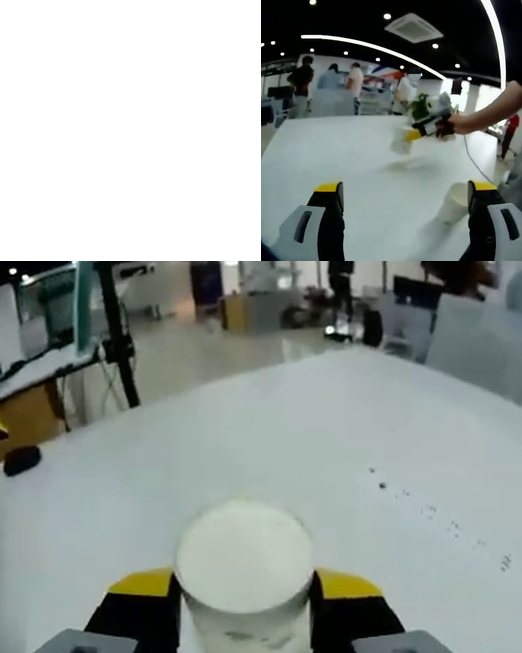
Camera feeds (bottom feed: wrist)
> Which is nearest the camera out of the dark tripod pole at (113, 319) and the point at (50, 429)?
the dark tripod pole at (113, 319)
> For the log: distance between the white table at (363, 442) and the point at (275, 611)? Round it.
40 cm
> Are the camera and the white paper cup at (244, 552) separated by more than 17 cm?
no
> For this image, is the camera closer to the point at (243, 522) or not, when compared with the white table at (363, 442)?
yes
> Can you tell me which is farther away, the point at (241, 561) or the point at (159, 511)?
the point at (159, 511)
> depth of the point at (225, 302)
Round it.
507 cm
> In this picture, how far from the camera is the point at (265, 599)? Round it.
8 cm
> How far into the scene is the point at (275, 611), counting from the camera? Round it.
8 cm
